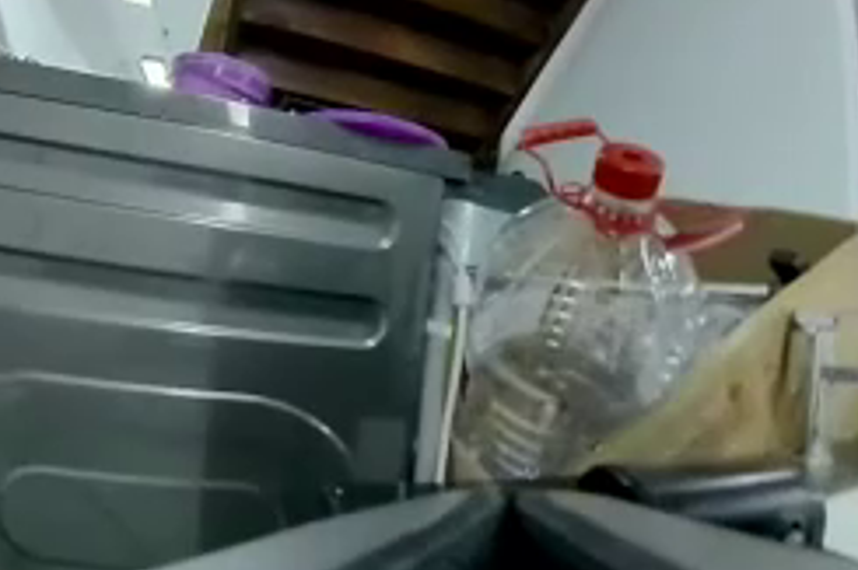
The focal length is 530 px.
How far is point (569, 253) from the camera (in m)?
0.47
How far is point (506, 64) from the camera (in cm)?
221.4
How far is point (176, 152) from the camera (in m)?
0.41
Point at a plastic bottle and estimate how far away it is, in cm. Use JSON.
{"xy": [590, 298], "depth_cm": 46.5}
